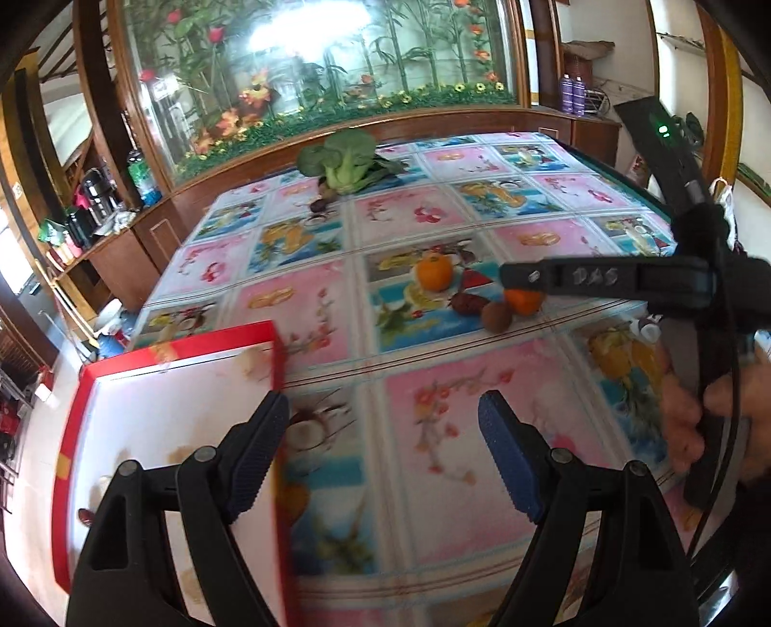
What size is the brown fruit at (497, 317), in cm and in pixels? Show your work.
Real size ≈ 2.3 cm
Endpoints: (497, 301), (497, 334)
Apparent size = 334 - 301 = 33 px
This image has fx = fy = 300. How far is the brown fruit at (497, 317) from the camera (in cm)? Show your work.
Depth = focal length × real size / apparent size = 300 × 2.3 / 33 = 20.9 cm
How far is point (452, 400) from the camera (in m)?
0.17
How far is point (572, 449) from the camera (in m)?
0.13
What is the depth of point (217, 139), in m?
0.97
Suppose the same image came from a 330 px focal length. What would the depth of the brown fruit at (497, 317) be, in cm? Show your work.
Depth = focal length × real size / apparent size = 330 × 2.3 / 33 = 23.0 cm
